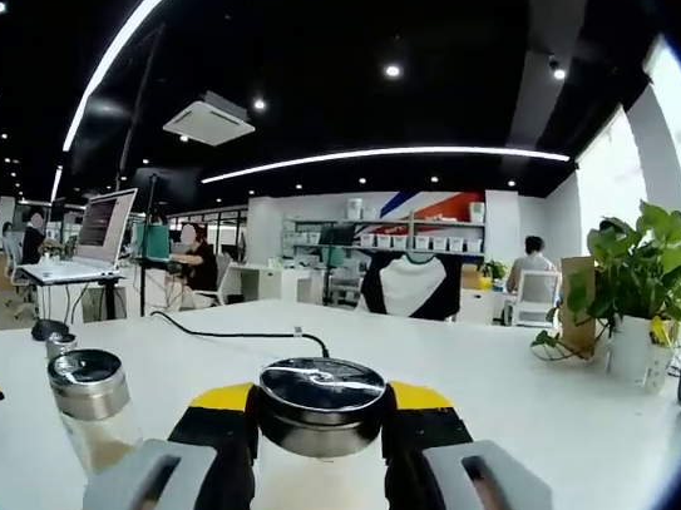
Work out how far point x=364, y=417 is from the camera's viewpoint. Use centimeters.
8.0 centimeters
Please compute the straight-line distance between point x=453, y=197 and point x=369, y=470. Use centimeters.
531.3 centimeters
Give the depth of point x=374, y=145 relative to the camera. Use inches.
164.1 inches
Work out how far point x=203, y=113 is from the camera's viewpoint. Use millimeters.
2386 millimeters
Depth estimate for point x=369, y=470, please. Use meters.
0.184 meters
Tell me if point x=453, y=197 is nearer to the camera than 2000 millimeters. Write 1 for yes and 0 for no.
0
